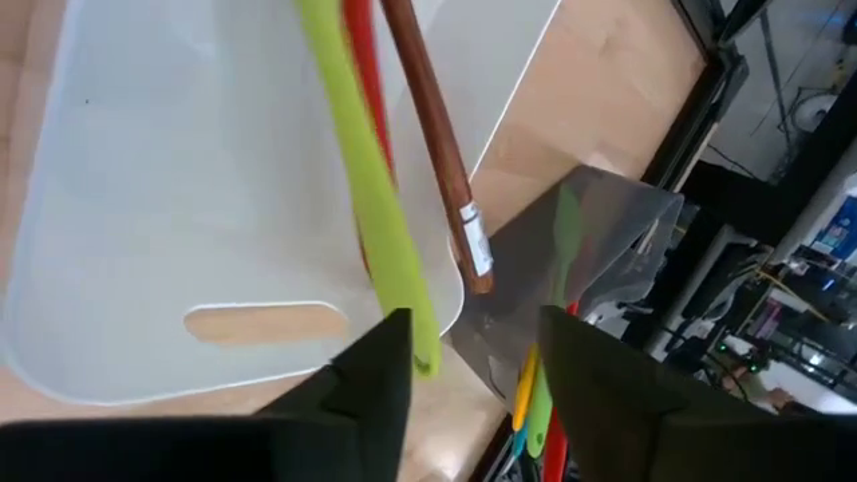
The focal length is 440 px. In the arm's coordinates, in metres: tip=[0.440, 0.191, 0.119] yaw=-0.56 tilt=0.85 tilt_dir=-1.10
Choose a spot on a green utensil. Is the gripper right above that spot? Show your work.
Green utensil: pixel (368, 176)
Where the gripper would land: (257, 155)
Error right in the image ≈ 0.010 m
Error up in the image ≈ 0.014 m, after correcting for the viewing angle (in raw pixels, the point is below the landing spot)
Image right, in the arm's axes = (cos(yaw), sin(yaw)) = (cos(-0.56), sin(-0.56)) = (0.847, -0.531)
Image up, in the arm's axes = (-sin(yaw), cos(yaw)) = (0.531, 0.847)
Move = error right · image right + error up · image up = 0.010 · (0.847, -0.531) + 0.014 · (0.531, 0.847) = (0.016, 0.007) m
New position = tip + move = (0.440, 0.191) + (0.016, 0.007) = (0.456, 0.198) m
Distance to move = √(0.016² + 0.007²) = 0.017 m
Lined up (within 0.02 m)? 0.017 < 0.02, so yes
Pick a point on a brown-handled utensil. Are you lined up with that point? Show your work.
Brown-handled utensil: pixel (435, 127)
Where the gripper would land: (257, 155)
Error right in the image ≈ 0.044 m
Error up in the image ≈ 0.016 m
Image right, in the arm's axes = (cos(yaw), sin(yaw)) = (cos(-0.56), sin(-0.56)) = (0.847, -0.531)
Image up, in the arm's axes = (-sin(yaw), cos(yaw)) = (0.531, 0.847)
Move = error right · image right + error up · image up = 0.044 · (0.847, -0.531) + 0.016 · (0.531, 0.847) = (0.046, -0.010) m
New position = tip + move = (0.440, 0.191) + (0.046, -0.010) = (0.486, 0.181) m
Distance to move = √(0.046² + (-0.010)²) = 0.047 m
Lined up (within 0.02 m)? 0.047 ≥ 0.02, so no
